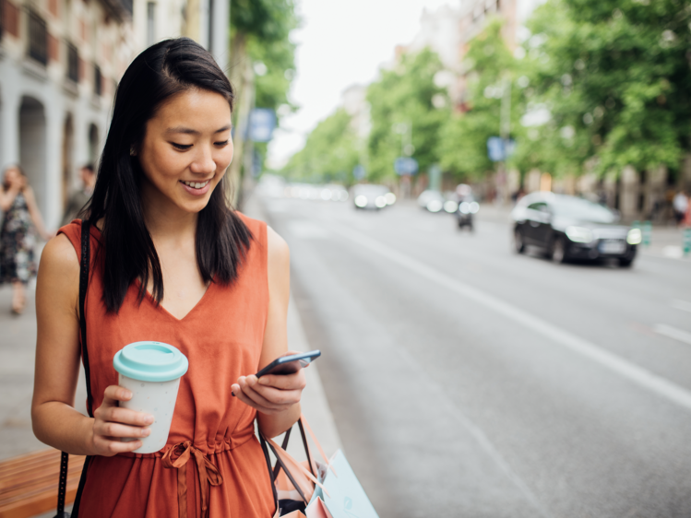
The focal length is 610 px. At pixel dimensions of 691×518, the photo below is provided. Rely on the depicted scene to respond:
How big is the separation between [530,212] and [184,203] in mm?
15742

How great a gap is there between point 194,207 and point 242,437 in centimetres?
60

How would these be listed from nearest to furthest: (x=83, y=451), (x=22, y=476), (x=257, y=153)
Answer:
1. (x=83, y=451)
2. (x=22, y=476)
3. (x=257, y=153)

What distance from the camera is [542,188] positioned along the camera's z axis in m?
49.9

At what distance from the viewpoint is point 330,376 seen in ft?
19.4

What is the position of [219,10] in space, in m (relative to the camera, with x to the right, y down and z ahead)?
(-1.83, -3.59, 8.79)

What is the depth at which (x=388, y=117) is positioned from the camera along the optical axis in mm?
75684

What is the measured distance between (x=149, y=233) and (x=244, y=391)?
49 centimetres

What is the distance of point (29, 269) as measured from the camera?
7.69 meters

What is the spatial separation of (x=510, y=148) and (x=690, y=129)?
16.7m

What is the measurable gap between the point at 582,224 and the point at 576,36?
53.5 feet

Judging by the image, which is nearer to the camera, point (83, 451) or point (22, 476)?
point (83, 451)

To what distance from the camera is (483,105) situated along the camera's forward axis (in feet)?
152

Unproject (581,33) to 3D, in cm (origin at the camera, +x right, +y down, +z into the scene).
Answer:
(1035, -989, 2666)

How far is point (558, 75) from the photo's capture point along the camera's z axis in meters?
29.3

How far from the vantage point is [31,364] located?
537cm

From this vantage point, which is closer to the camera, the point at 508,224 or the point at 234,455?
the point at 234,455

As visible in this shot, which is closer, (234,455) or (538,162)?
(234,455)

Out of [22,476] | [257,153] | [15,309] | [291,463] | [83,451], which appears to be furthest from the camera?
[257,153]

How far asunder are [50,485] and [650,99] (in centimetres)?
2738

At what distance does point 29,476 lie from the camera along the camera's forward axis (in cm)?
239

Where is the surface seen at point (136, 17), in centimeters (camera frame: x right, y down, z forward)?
(-239, -277, 695)

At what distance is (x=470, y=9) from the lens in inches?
2682
